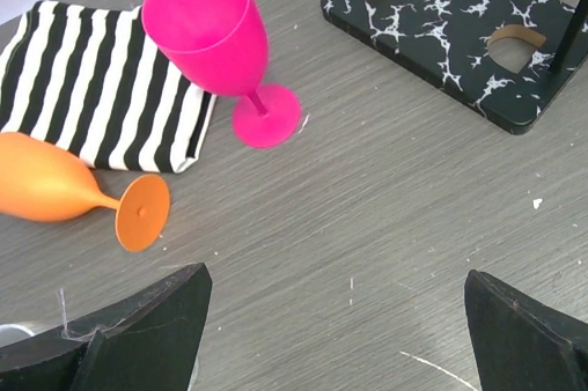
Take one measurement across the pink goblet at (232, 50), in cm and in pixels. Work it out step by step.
Physical span ≈ 6.9 cm
Opposite edges: (193, 82), (263, 25)
Apparent span = √((263 − 193)² + (82 − 25)²) = 90 px
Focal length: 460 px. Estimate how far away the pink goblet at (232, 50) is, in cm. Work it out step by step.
Distance from the camera = focal length × physical span / apparent span = 460 × 6.9 / 90 = 35.3 cm
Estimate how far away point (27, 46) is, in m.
0.543
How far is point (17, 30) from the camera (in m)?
0.573
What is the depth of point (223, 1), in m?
0.364
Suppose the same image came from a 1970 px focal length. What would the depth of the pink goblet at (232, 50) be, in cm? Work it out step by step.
Distance from the camera = focal length × physical span / apparent span = 1970 × 6.9 / 90 = 151.0 cm
